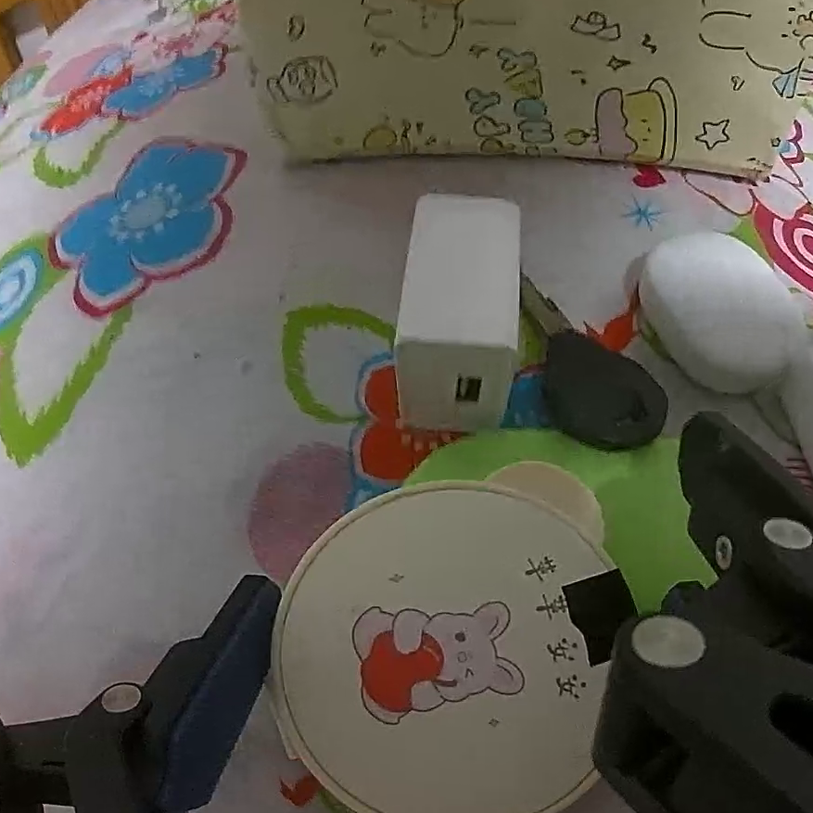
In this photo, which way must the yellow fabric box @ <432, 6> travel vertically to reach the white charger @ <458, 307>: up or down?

down

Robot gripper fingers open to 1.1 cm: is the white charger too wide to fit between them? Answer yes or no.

yes

